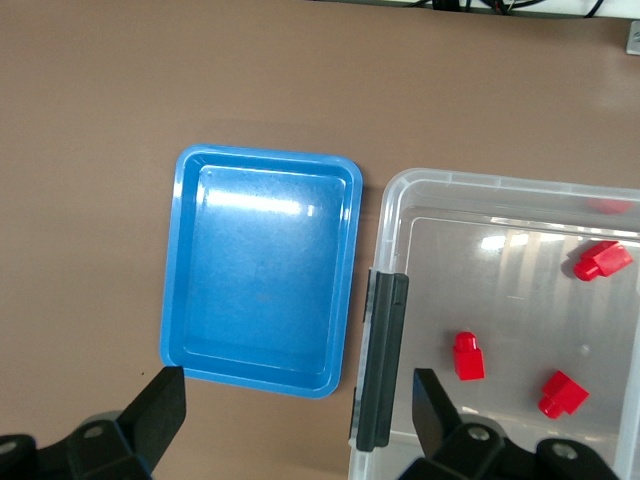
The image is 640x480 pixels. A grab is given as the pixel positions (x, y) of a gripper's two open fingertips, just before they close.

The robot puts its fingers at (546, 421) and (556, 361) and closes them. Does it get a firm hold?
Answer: Yes

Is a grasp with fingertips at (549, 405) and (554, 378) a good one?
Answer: No

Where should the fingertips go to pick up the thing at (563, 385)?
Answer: [[536, 417], [577, 372]]

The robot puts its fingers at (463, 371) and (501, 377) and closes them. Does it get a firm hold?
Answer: No

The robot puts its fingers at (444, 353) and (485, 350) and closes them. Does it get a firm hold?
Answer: Yes

